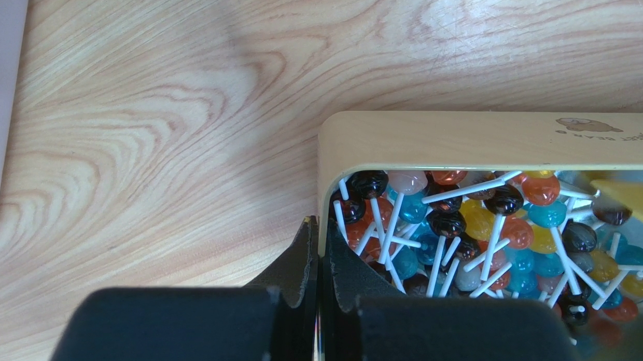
Prompt: Looking at this photo, what's the depth of the spot at (290, 108)?
A: 7.6 cm
B: 14.2 cm
Response: B

Prompt: Please report the distance between the lens and the spot at (379, 175).
A: 24.5 cm
B: 13.5 cm
Response: B

Prompt: Distance of the spot at (536, 128) from the lens?
A: 6.5 cm
B: 12.4 cm
C: 23.8 cm
D: 45.7 cm
Response: B

Prompt: Which is closer to the camera if you compare the spot at (110, 97) and the spot at (69, 264)?
A: the spot at (69, 264)
B: the spot at (110, 97)
Response: B

Prompt: What is the distance between the camera and the spot at (518, 106)?
A: 9.6 cm
B: 14.3 cm
Response: B

Prompt: I'd like the distance from the camera to the spot at (163, 114).
A: 14.2 cm
B: 7.9 cm
C: 4.3 cm
D: 25.8 cm
Response: A

